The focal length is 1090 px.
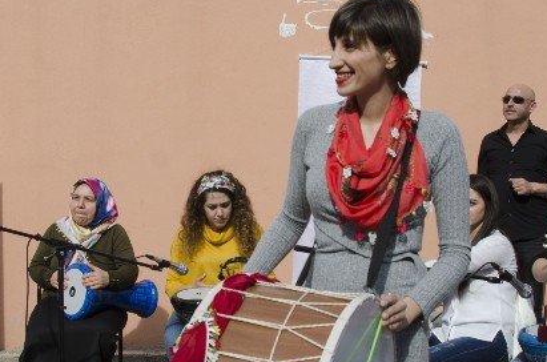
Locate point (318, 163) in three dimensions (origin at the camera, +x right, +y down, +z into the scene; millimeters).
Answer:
(131, -52, 3160)

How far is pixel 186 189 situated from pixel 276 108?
2.70ft

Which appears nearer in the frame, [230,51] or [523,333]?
[523,333]

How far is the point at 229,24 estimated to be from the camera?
24.4ft

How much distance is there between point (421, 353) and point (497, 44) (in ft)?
15.6

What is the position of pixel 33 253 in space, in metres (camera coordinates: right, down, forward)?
(-1.57, 0.48, 7.07)

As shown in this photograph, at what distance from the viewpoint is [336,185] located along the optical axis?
3.07m

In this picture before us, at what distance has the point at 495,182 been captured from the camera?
6.82 metres

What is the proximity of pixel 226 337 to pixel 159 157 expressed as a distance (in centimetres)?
469

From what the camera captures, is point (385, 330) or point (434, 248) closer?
point (385, 330)

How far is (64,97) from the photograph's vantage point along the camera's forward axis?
7382mm

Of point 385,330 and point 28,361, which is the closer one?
point 385,330

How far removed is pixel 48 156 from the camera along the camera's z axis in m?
7.37

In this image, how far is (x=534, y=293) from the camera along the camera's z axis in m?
6.41

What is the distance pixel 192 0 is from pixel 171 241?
165 centimetres

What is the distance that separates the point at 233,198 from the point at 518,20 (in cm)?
255

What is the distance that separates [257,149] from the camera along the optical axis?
24.4ft

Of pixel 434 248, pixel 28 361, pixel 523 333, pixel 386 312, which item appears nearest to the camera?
pixel 386 312

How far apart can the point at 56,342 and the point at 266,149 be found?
2.17 metres

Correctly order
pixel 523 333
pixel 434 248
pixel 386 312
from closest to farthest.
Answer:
pixel 386 312 < pixel 523 333 < pixel 434 248

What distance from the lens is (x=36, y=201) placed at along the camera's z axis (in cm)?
736

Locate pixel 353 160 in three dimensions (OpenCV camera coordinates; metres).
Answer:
(0.22, -0.06, 3.05)

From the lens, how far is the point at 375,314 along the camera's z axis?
2.91 metres
